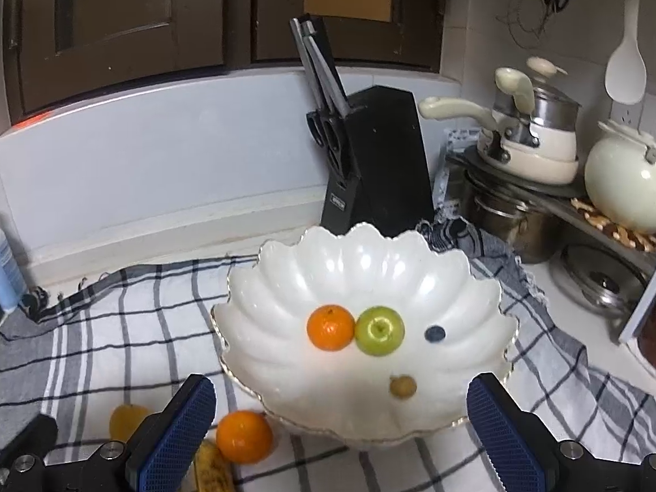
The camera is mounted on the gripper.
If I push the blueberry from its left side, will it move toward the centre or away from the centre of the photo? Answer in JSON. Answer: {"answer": "away from the centre"}
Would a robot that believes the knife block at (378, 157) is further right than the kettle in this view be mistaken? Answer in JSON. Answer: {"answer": "yes"}
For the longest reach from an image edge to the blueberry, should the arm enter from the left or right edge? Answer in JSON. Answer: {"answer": "left"}
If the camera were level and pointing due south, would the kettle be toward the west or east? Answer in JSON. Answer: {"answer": "west"}
